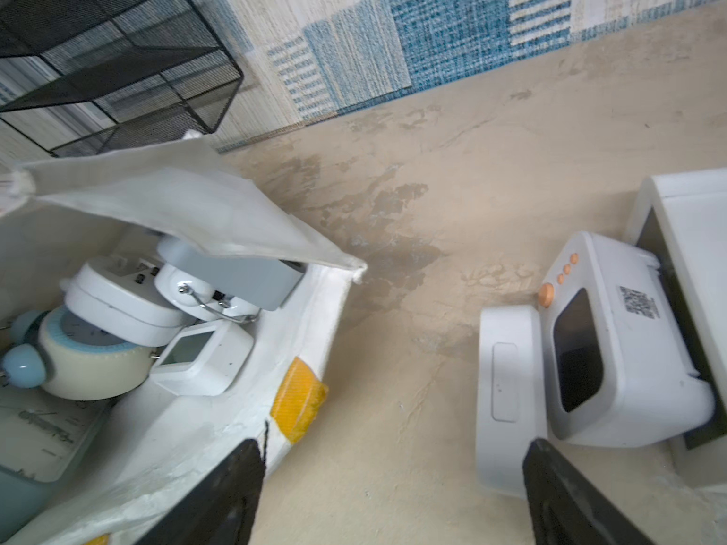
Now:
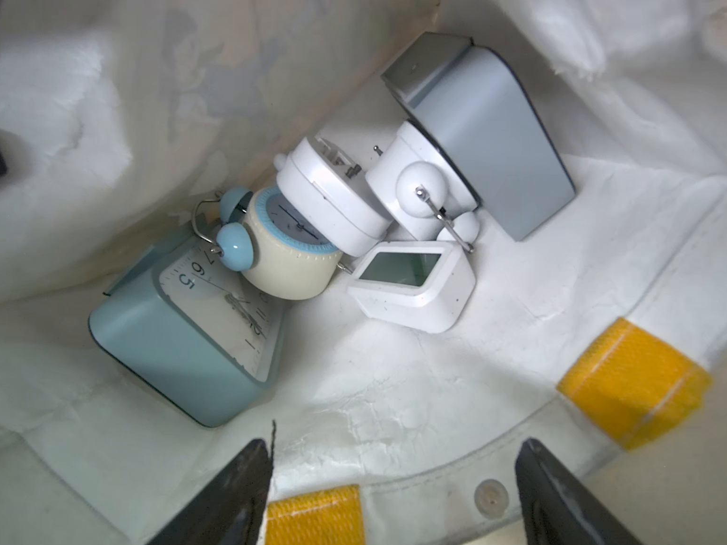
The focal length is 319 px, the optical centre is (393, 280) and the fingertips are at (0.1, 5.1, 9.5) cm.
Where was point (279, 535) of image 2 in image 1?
out of view
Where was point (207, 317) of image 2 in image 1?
out of view
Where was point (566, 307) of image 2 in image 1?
[286, 353]
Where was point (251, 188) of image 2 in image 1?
[48, 308]
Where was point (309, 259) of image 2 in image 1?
[108, 359]
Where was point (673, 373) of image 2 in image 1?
[308, 386]
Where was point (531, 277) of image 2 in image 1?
[280, 334]
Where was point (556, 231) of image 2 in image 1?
[296, 298]
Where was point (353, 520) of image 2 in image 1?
out of view
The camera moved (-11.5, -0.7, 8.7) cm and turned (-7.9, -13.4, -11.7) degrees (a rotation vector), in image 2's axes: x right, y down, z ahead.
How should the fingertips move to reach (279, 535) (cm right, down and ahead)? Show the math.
Same point in image 1: out of view, so can't triangulate
Depth by eye: about 12.3 cm
Right of the camera: about -4.4 cm
Down from the camera: about 9.2 cm
Offset = (right, down, depth) - fingertips = (-4.4, 9.2, 12.3) - (0.1, 5.1, 9.5) = (-4.5, 4.1, 2.8) cm
If I closed now, would that point be between the fingertips? no
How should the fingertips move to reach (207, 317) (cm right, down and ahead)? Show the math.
Same point in image 1: out of view, so can't triangulate
Depth by eye: about 19.0 cm
Right of the camera = (x - centre x) * depth / focal length = (207 - 393) * 19.0 / 319 = -11.1 cm
Down from the camera = (y - centre y) * depth / focal length = (317 - 280) * 19.0 / 319 = 2.2 cm
Offset = (right, down, depth) - fingertips = (-11.1, 2.2, 19.0) - (0.1, 5.1, 9.5) = (-11.2, -2.9, 9.5) cm
If I closed now, would that point be between the fingertips? no
